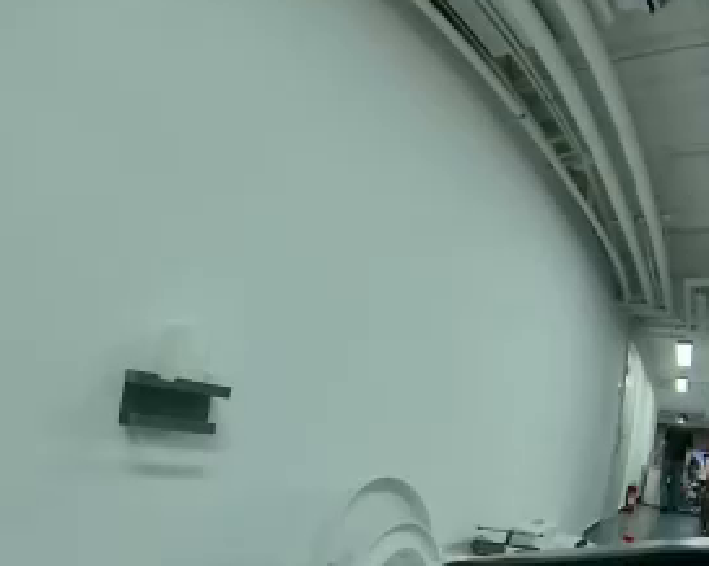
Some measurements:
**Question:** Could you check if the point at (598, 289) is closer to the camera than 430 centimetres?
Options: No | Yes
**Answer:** Yes

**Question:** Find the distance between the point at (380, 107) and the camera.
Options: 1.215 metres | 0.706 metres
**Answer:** 1.215 metres

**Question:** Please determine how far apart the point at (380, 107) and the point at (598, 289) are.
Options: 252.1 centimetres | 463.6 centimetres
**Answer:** 252.1 centimetres

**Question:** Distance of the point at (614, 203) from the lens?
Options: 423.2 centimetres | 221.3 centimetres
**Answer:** 221.3 centimetres

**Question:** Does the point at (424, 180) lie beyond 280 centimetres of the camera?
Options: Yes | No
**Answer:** No

